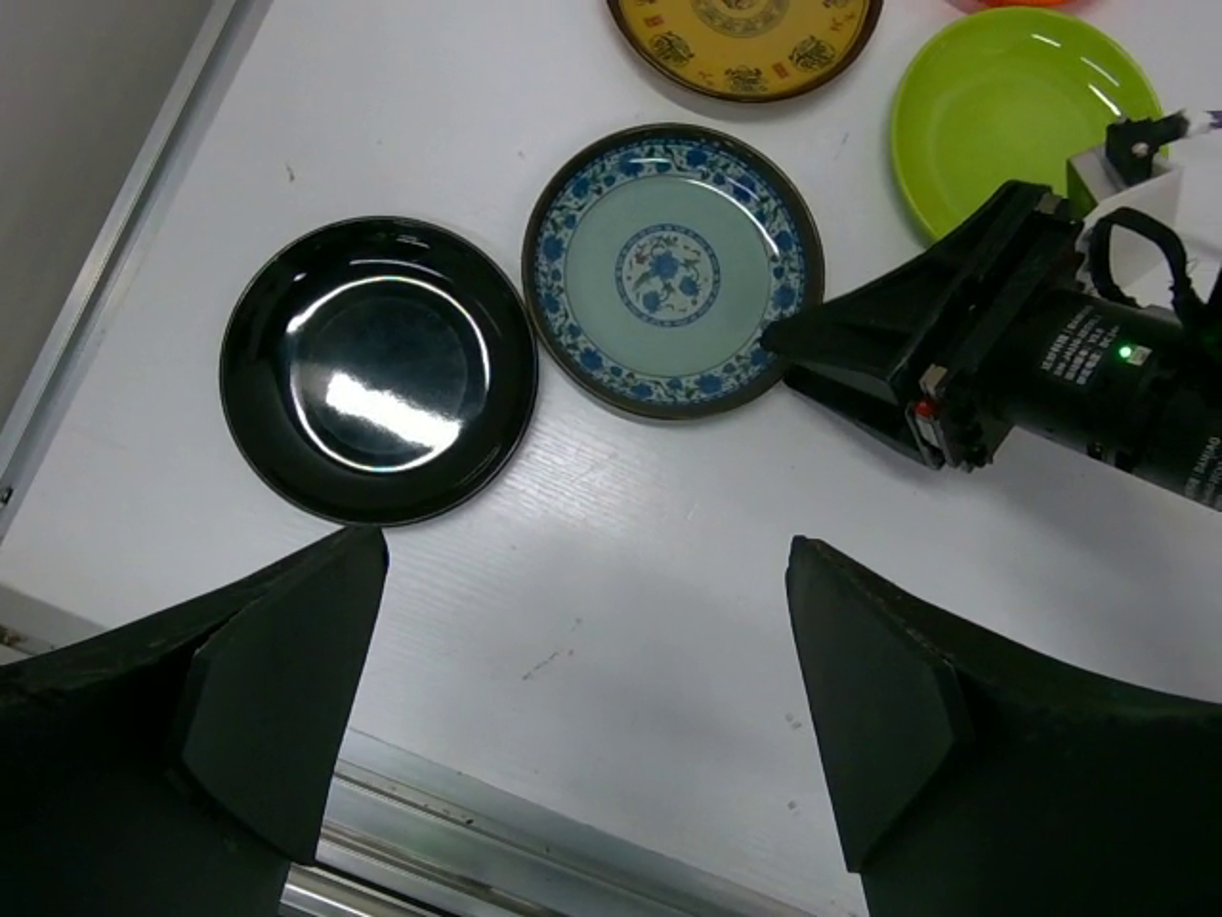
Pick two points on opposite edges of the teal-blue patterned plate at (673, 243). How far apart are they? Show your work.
True size: about 14.8 cm
Edge pixels: (602, 398), (736, 142)
Size in pixels = sqrt((736 - 602)^2 + (398 - 142)^2) = 289 px
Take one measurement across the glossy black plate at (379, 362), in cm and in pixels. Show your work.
True size: about 14.8 cm
Edge pixels: (220, 371), (537, 371)
Size in pixels = 537 - 220 = 317 px
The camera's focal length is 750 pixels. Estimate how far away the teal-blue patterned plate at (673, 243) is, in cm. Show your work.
Depth = focal length * true size / size in pixels = 750 * 14.8 / 289 = 38.4 cm
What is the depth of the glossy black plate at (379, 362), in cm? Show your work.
Depth = focal length * true size / size in pixels = 750 * 14.8 / 317 = 35.0 cm
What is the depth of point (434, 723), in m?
0.360
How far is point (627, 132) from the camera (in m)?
0.373
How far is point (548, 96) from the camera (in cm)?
38.9
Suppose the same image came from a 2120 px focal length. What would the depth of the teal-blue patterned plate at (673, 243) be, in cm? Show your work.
Depth = focal length * true size / size in pixels = 2120 * 14.8 / 289 = 108.6 cm
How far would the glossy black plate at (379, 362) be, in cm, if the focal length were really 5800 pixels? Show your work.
Depth = focal length * true size / size in pixels = 5800 * 14.8 / 317 = 270.8 cm
